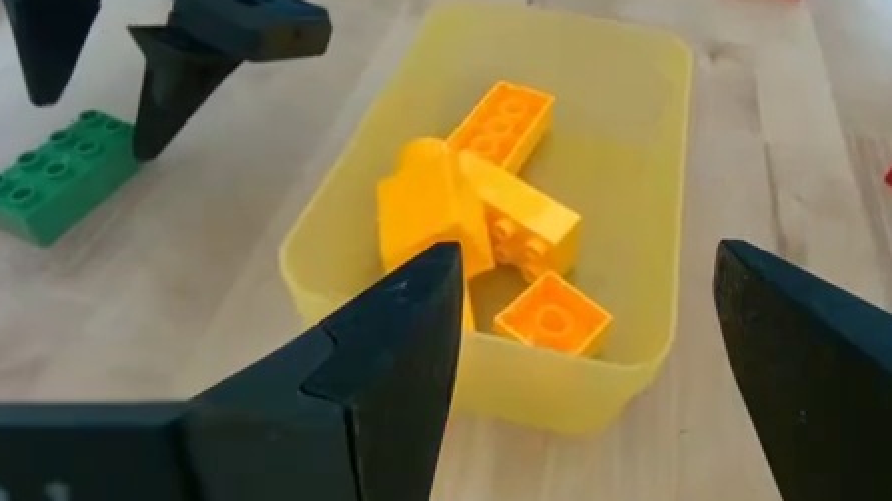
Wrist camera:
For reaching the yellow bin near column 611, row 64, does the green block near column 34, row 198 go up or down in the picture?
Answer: up
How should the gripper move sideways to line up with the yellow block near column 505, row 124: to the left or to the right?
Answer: left
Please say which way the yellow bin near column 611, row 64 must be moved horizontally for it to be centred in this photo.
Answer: left
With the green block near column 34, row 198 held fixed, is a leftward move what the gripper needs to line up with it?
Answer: Yes.
